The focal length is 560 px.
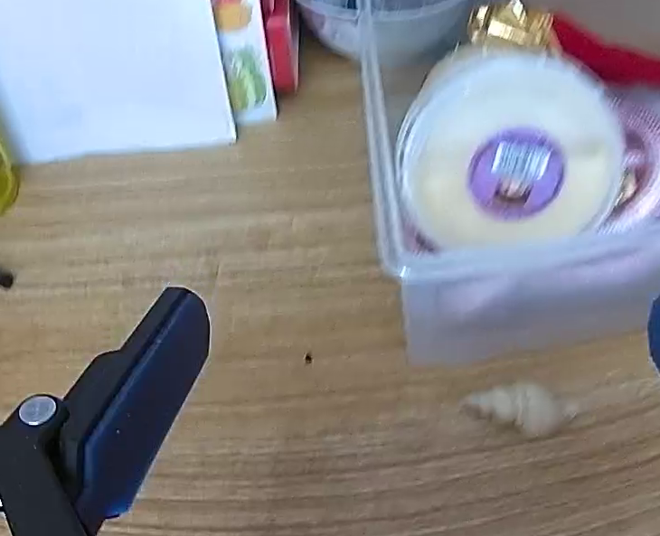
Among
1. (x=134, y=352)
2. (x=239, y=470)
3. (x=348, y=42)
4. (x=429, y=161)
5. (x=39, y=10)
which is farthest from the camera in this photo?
(x=348, y=42)

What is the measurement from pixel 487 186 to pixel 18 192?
9.68 inches

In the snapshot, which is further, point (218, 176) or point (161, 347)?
point (218, 176)

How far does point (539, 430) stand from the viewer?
0.172 m

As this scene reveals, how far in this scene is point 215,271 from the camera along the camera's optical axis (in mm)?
232

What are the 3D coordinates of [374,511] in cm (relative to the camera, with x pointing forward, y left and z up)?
(17.1, -1.1, -8.1)

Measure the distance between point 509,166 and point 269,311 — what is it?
112mm

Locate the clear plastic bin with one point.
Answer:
(589, 295)

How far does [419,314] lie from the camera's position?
0.161 meters

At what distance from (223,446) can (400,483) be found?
0.201ft

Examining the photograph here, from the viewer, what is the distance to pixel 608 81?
0.588 ft

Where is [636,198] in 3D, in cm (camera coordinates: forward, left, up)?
(16.3, -10.0, 2.0)

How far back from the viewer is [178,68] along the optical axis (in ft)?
0.795

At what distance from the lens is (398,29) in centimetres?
24.7

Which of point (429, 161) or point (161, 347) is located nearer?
point (161, 347)

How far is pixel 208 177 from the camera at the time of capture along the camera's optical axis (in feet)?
0.866

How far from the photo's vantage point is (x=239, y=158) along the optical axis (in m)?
0.270

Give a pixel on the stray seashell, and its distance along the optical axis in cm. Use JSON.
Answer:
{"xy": [525, 409], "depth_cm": 17.2}

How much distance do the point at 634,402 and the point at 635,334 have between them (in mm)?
30
